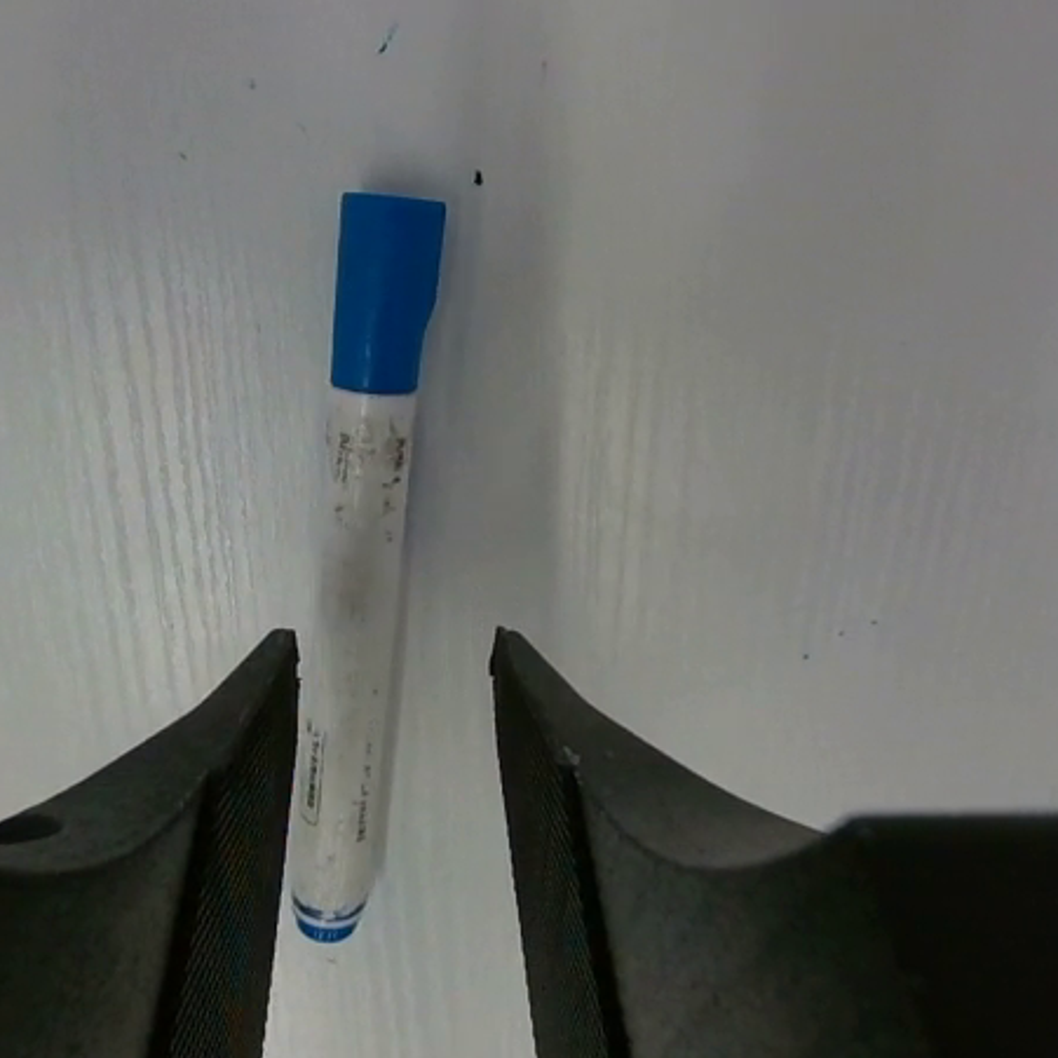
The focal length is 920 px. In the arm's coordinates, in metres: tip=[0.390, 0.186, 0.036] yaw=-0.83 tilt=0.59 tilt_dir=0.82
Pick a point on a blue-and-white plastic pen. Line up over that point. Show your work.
Blue-and-white plastic pen: pixel (390, 233)
Spot straight below the gripper: (398, 609)
Gap right in the image ≈ 0.000 m
Gap up in the image ≈ 0.065 m
Image right, in the arm's axes = (cos(yaw), sin(yaw)) = (cos(-0.83), sin(-0.83)) = (0.675, -0.738)
Image up, in the arm's axes = (-sin(yaw), cos(yaw)) = (0.738, 0.675)
Move = gap right × image right + gap up × image up = 0.000 × (0.675, -0.738) + 0.065 × (0.738, 0.675) = (0.048, 0.044) m
New position = tip + move = (0.390, 0.186) + (0.048, 0.044) = (0.438, 0.230) m
Distance to move = √(0.048² + 0.044²) = 0.065 m
Lined up already (within 0.02 m)? 0.065 ≥ 0.02, so no
